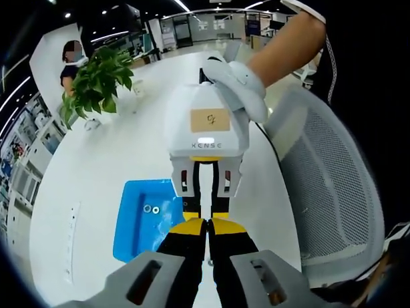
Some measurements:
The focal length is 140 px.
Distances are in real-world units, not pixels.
How far would I have to move to get from pixel (261,84) to pixel (165,223) in a straight line? 27.4 cm
From the camera's viewpoint, is pixel (165,201) closer in than pixel (183,68)? Answer yes or no. yes
Pixel (300,181) is how far from the camera? 27.8 cm
